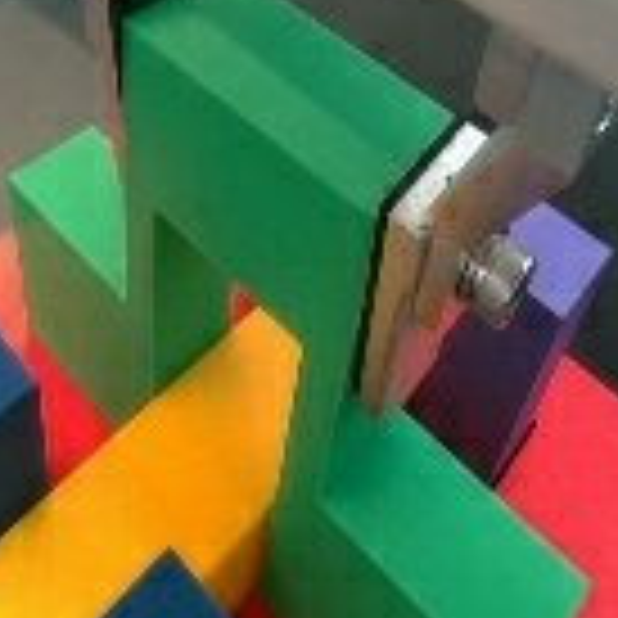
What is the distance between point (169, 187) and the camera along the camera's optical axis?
0.140 metres

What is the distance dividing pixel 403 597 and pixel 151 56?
90 millimetres

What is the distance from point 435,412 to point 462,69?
0.162m

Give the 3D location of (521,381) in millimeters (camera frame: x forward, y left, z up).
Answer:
(194, -56, -15)

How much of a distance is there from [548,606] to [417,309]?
5.7 centimetres

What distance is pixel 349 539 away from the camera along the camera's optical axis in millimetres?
141

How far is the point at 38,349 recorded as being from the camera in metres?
0.213

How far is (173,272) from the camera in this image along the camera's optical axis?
0.162m

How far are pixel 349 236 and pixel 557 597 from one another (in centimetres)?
7.1

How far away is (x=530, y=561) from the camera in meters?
0.143

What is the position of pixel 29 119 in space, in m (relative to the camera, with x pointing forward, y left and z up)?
(0.369, 0.149, 0.076)

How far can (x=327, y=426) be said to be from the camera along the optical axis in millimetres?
133

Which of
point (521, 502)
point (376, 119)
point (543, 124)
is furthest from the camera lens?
point (521, 502)

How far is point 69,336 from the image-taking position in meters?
0.195

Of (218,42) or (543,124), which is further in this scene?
(218,42)

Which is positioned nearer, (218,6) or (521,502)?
(218,6)

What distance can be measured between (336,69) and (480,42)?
0.216 m

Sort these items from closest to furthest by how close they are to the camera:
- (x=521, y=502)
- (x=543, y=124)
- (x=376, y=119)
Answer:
(x=543, y=124), (x=376, y=119), (x=521, y=502)

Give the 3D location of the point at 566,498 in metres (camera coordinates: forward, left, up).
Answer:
(0.220, -0.078, -0.044)

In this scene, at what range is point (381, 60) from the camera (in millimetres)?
360

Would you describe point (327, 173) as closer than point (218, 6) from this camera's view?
Yes

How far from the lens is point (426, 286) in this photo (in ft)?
0.364

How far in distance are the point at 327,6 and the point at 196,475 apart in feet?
0.834
